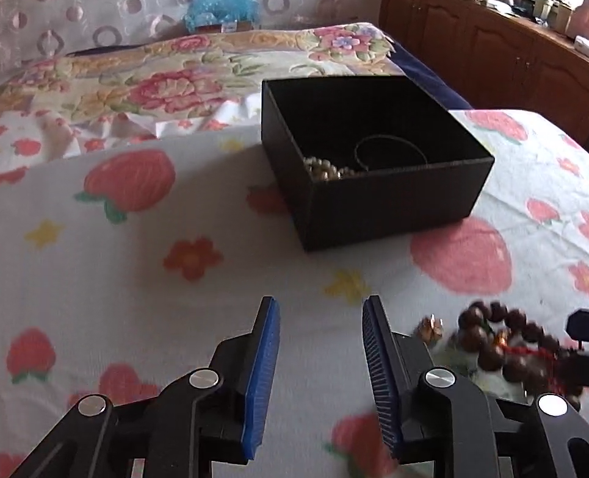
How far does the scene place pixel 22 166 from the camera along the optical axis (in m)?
0.641

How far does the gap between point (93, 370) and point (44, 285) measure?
72 millimetres

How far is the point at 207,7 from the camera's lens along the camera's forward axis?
165.0 centimetres

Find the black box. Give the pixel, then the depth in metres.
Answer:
[372,190], 0.201 metres

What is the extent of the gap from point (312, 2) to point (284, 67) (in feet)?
3.540

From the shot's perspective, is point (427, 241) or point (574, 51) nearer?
point (427, 241)

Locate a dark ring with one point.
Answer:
(387, 153)

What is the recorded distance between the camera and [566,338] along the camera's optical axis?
7.36 inches

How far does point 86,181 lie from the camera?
26.4cm

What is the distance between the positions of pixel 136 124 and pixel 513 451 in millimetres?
889

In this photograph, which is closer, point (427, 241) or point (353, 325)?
point (353, 325)

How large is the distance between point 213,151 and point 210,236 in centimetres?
9.3

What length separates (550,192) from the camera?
11.31 inches

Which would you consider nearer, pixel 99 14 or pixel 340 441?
pixel 340 441

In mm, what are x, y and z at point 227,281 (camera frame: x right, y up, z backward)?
(-38, -24, -212)

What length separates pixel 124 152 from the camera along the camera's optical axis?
0.291 meters

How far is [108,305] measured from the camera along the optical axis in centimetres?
19.4

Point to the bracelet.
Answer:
(494,342)

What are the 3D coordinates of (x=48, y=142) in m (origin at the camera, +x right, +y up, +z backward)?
(-0.579, 0.212, -0.719)

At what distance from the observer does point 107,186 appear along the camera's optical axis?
26.1 centimetres
